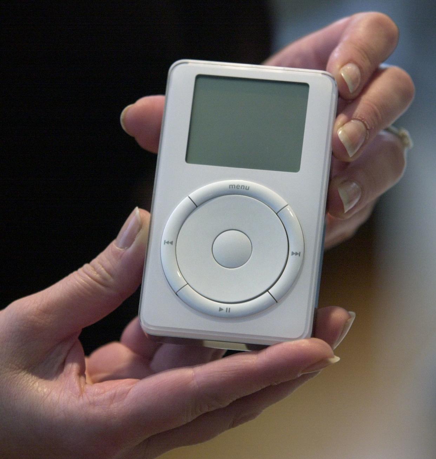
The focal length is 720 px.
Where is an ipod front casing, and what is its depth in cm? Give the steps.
Location: (224, 214)
Edges: (217, 347), (258, 67)
Span in pixels = √((258 − 217)² + (347 − 67)²) = 283 px
Real span ≈ 9.7 cm
Depth = focal length × real span ÷ span in pixels = 720 × 9.7 ÷ 283 = 24.7 cm
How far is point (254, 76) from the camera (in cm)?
25.9
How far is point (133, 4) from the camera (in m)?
0.367
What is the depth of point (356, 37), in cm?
29.0
